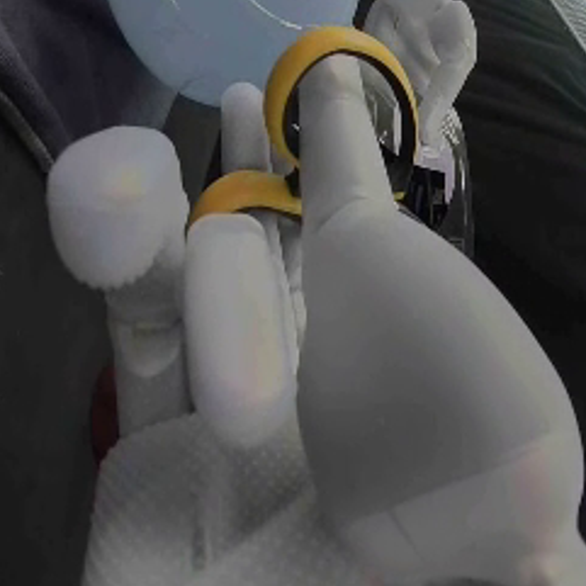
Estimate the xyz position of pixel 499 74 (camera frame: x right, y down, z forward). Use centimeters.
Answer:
(79.7, -68.1, 98.5)

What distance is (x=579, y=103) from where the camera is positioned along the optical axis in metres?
0.947

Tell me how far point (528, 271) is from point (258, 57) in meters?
0.883

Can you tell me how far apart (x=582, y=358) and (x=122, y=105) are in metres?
1.039

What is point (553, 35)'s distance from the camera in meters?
1.104

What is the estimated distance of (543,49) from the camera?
1057mm

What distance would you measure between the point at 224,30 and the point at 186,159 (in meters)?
0.212

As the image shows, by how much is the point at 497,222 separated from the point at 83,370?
94.5 centimetres

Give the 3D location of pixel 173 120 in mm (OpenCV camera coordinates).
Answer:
(-130, -138, 317)

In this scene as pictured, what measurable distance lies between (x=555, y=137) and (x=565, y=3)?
41.97 inches

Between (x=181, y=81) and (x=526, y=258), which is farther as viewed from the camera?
(x=526, y=258)

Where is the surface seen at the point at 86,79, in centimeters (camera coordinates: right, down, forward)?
(-14.1, -10.2, 17.6)

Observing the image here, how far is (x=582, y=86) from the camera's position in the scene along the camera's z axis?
0.985 meters

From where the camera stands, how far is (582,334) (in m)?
0.679

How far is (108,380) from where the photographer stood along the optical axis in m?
0.230

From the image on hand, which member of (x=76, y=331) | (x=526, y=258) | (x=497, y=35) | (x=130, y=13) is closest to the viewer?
(x=130, y=13)

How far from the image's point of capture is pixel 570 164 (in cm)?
85.0

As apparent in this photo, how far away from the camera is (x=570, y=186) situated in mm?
823

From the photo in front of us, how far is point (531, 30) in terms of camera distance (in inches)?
43.50

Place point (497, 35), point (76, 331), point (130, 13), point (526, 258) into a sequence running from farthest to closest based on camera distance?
1. point (497, 35)
2. point (526, 258)
3. point (76, 331)
4. point (130, 13)

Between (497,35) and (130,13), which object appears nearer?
(130,13)

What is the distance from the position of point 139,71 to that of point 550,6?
2257 mm

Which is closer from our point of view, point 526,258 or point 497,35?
point 526,258
